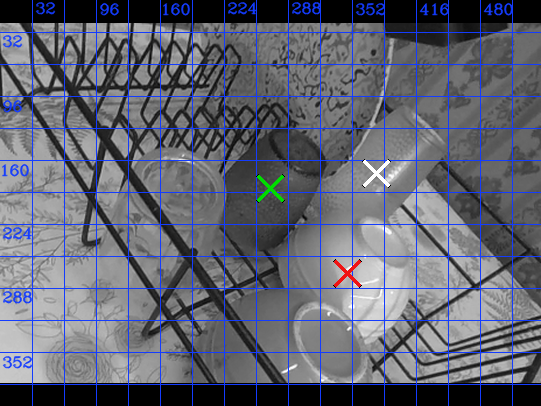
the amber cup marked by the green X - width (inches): 2.5
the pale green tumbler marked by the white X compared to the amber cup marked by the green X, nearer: amber cup
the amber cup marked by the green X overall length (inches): 3.8
